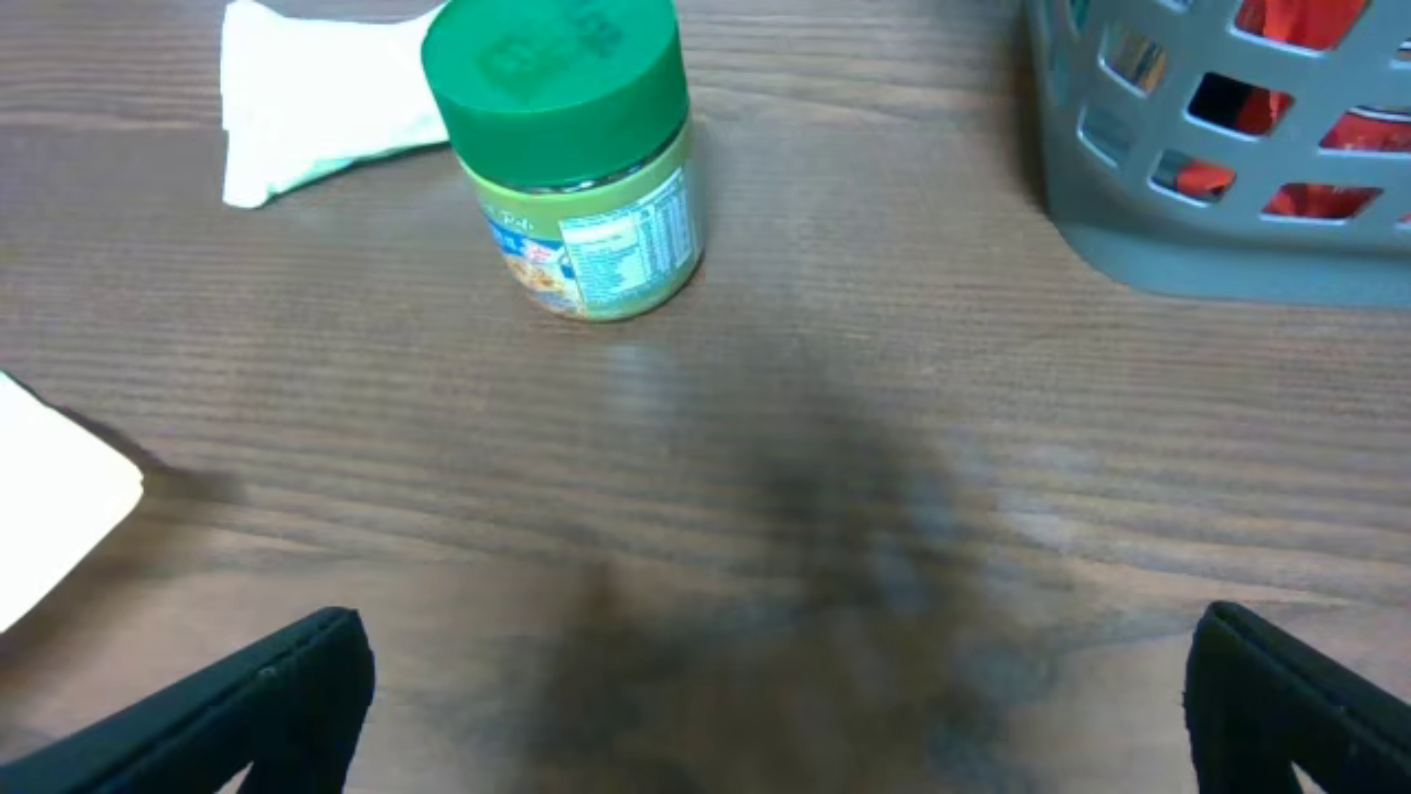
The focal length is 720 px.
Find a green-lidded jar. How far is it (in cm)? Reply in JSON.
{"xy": [556, 73], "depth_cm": 17.5}
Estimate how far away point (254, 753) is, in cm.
7.2
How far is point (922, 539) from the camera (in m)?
0.192
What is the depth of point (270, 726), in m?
0.074
